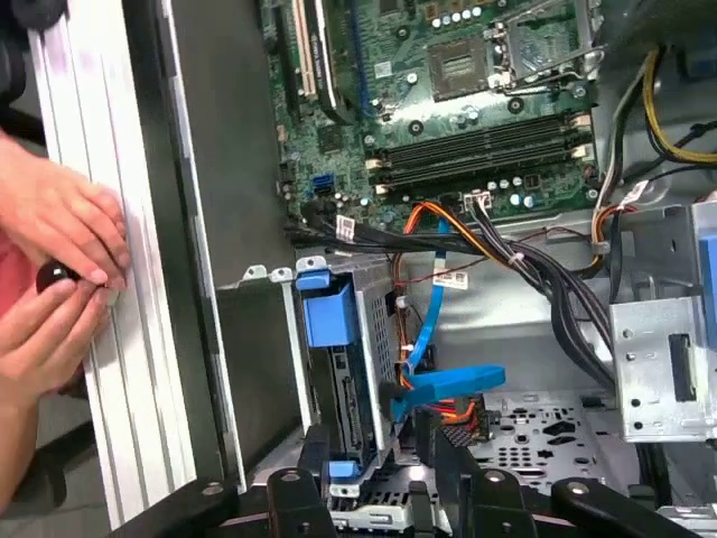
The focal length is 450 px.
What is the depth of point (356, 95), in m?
0.34
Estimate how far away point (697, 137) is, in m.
0.30
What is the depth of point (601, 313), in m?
0.25
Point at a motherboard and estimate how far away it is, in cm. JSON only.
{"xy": [456, 103], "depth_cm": 34.1}
